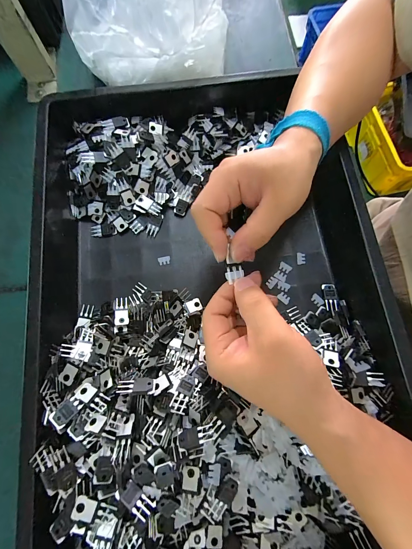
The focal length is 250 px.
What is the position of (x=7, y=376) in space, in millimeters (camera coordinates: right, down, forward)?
(-245, 126, 307)

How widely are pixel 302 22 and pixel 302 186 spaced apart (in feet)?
6.355

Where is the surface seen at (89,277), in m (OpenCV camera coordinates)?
(-0.151, 0.004, 0.322)

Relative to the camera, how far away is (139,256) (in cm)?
33.5

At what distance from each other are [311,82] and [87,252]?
1.044 ft

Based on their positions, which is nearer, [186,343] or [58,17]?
[186,343]

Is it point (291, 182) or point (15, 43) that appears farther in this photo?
point (15, 43)

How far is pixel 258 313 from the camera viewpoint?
177 millimetres

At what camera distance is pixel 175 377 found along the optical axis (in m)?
0.247

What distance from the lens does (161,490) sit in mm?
216

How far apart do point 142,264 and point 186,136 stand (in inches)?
7.33

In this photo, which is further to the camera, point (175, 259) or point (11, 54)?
point (11, 54)

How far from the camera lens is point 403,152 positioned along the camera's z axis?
101.8cm

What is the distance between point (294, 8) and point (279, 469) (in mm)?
2211

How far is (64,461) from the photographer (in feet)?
0.709

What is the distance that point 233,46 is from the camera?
44.2cm

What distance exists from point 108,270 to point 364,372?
1.052 ft

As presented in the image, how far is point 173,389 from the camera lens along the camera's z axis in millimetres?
238

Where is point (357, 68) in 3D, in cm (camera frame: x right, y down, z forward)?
(15.0, -20.4, 24.6)

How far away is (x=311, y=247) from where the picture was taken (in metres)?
0.335

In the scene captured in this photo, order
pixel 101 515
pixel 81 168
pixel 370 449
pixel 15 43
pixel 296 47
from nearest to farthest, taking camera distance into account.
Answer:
pixel 370 449
pixel 101 515
pixel 81 168
pixel 15 43
pixel 296 47

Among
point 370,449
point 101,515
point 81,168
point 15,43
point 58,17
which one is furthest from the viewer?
point 58,17

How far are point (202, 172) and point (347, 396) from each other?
321mm
